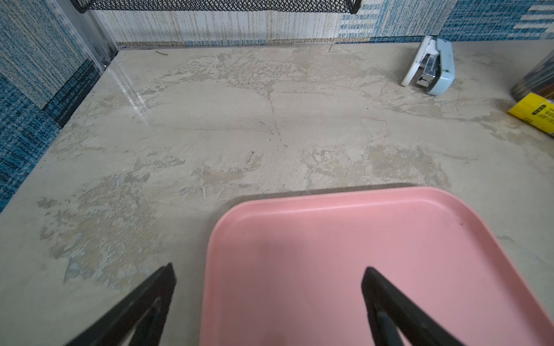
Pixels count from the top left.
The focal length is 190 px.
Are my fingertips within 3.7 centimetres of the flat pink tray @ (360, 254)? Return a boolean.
false
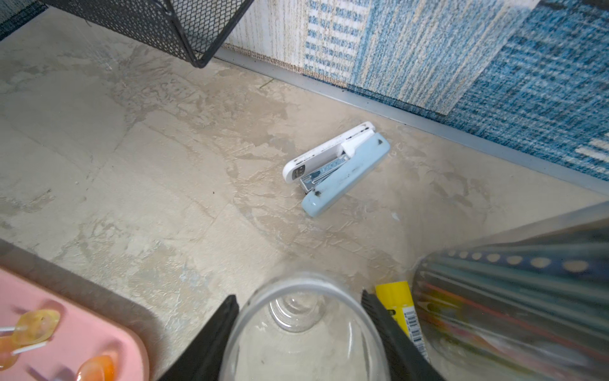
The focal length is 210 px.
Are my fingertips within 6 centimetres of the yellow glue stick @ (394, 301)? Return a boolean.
false
